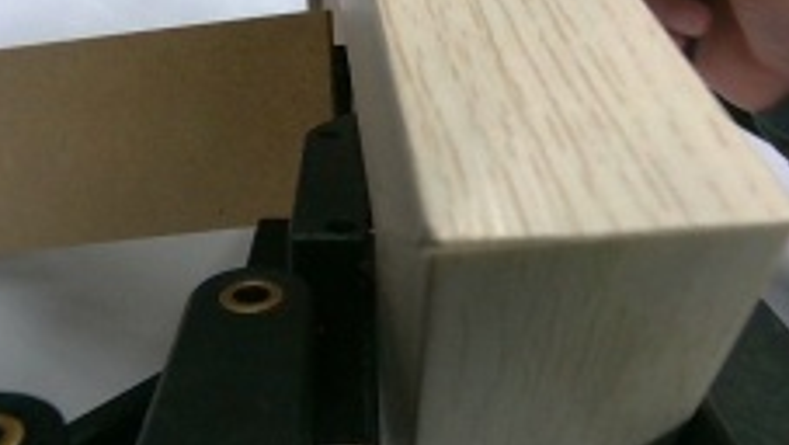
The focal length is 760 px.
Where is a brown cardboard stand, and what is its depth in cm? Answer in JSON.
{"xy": [123, 137], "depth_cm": 21.1}
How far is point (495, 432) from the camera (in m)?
0.061
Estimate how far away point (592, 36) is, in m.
0.065
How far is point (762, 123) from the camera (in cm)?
30.8
